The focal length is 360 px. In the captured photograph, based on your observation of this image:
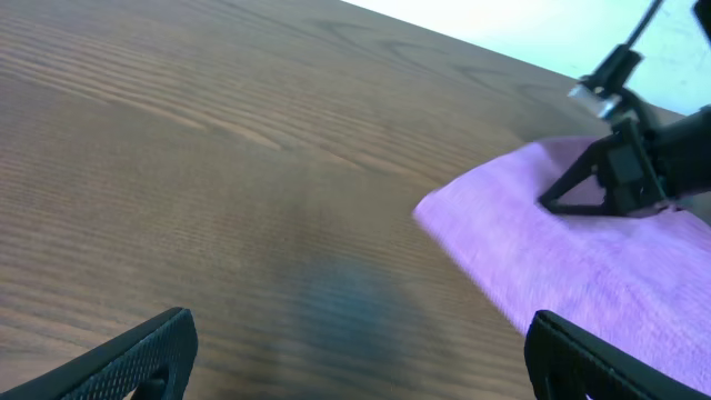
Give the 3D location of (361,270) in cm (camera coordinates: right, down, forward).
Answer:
(0.3, 4.9, 25.5)

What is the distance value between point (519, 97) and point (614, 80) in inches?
8.78

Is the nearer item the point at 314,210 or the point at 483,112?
the point at 314,210

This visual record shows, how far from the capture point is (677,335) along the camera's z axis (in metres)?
0.29

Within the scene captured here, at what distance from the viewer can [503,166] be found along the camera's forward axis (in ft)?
1.23

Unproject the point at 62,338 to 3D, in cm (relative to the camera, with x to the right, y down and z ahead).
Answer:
(-14.9, 6.9, 18.0)

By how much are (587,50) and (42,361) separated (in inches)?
30.08

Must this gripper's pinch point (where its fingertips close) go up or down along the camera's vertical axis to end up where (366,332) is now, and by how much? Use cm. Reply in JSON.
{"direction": "down", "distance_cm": 4.9}

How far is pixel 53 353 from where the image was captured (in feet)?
0.57

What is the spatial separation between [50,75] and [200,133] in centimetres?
12.6

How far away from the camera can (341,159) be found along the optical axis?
0.32 metres

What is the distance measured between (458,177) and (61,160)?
0.32 metres

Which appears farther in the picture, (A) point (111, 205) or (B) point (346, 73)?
(B) point (346, 73)

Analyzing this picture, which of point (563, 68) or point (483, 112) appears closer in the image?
point (483, 112)

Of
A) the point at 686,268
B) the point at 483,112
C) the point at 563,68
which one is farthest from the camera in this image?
the point at 563,68

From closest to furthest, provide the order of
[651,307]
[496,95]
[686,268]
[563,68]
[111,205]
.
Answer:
[111,205] < [651,307] < [686,268] < [496,95] < [563,68]

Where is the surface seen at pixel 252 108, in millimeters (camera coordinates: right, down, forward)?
(-96, -85, 329)

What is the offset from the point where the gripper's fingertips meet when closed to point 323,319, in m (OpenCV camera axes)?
(-0.020, 0.040, 0.129)

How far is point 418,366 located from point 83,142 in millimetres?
275

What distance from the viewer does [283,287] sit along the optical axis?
0.23 m

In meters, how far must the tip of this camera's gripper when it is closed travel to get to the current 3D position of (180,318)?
0.04

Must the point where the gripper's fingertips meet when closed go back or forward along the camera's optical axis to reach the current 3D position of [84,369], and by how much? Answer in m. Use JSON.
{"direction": "back", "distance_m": 0.034}

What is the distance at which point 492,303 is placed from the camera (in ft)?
0.88

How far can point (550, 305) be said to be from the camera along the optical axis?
270mm

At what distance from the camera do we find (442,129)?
39.6 centimetres

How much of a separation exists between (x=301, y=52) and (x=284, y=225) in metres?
0.24

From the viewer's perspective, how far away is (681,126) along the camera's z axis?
0.25m
